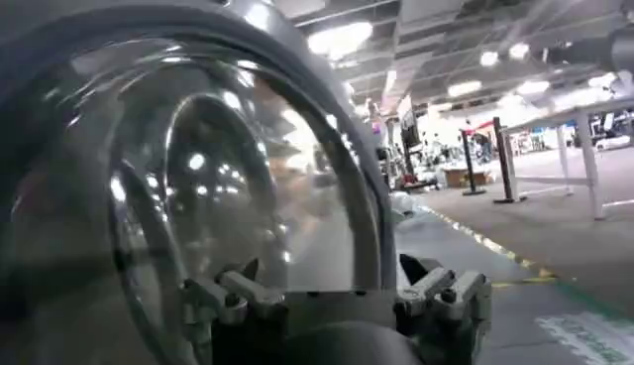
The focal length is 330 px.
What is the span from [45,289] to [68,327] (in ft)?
0.109

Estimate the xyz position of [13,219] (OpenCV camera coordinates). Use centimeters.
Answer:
(-19.6, 2.1, 20.9)

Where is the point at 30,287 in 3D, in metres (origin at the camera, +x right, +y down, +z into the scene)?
(-0.193, 0.067, 0.218)

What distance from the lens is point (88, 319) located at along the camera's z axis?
0.789ft

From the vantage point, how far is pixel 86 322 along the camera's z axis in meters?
0.240

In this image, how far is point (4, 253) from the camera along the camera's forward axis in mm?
207

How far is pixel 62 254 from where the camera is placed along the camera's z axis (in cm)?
23.2

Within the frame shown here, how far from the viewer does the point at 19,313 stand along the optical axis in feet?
0.701

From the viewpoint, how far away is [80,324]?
238mm

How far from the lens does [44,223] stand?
222 millimetres

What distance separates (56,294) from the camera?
22.9 centimetres

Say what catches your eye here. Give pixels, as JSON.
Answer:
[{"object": "door", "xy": [199, 149]}]
